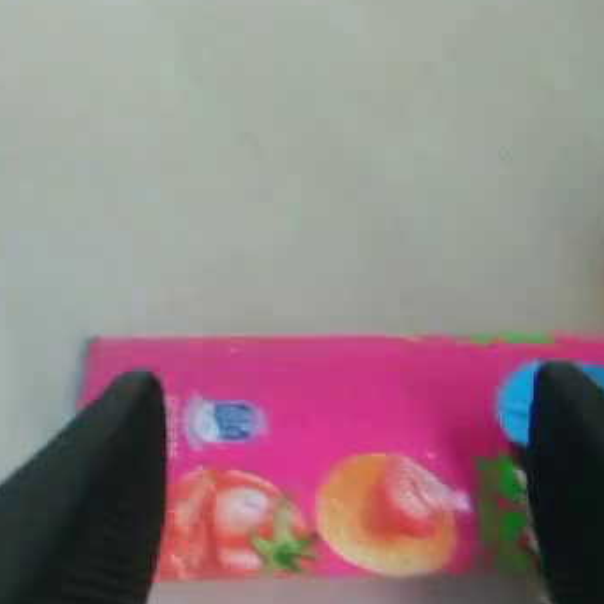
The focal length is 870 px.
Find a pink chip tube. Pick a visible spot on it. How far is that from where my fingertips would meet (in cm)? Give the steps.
Where the fingertips would meet: pixel (350, 425), depth ≈ 12.0 cm
Pink chip tube: pixel (358, 451), depth ≈ 23.2 cm
Forward = object depth - fingertip depth = 23.2 - 12.0 = 11.2 cm
Right of the fingertips ≈ 0.2 cm
Down from the fingertips ≈ 3.7 cm
Total distance = sqrt(forward^2 + right^2 + down^2) = sqrt(11.2^2 + 0.2^2 + 3.7^2) = 11.8 cm
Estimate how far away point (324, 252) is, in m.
0.340
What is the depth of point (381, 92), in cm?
38.9
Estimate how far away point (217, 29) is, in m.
0.401
